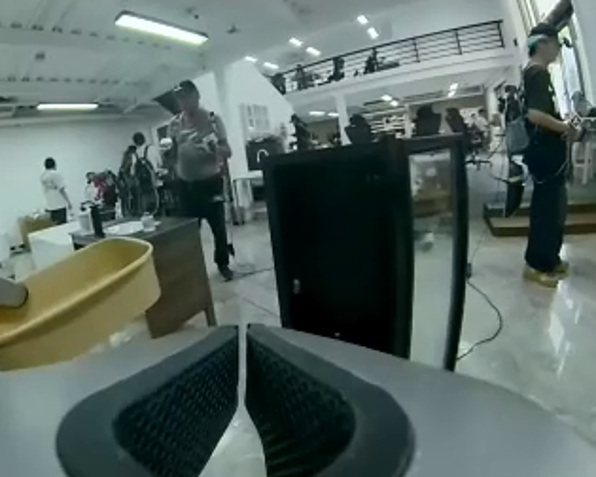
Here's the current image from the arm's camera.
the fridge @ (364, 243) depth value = 0.9 meters
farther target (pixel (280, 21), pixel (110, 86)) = pixel (110, 86)
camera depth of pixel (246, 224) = 4.4 meters
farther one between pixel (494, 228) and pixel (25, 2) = pixel (494, 228)
